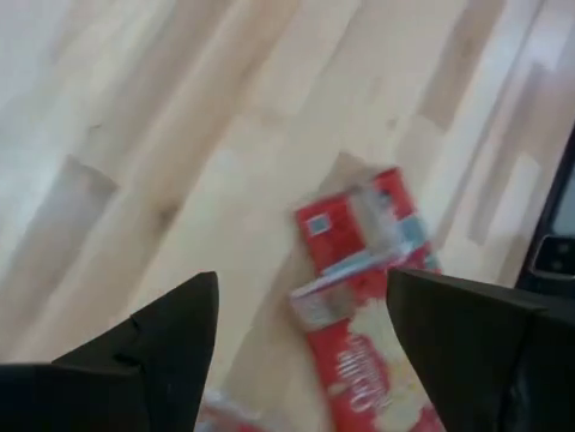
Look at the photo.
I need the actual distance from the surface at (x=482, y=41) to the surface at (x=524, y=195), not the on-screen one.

My estimate is 18.0 centimeters.

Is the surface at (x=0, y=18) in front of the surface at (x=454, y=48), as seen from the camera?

yes

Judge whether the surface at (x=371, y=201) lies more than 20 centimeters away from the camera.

yes

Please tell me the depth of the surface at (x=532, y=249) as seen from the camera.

I'd say 43.1 centimeters.

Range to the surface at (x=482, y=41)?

The surface at (x=482, y=41) sits about 44.8 centimeters away.

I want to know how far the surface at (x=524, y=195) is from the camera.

The surface at (x=524, y=195) sits about 45.7 centimeters away.

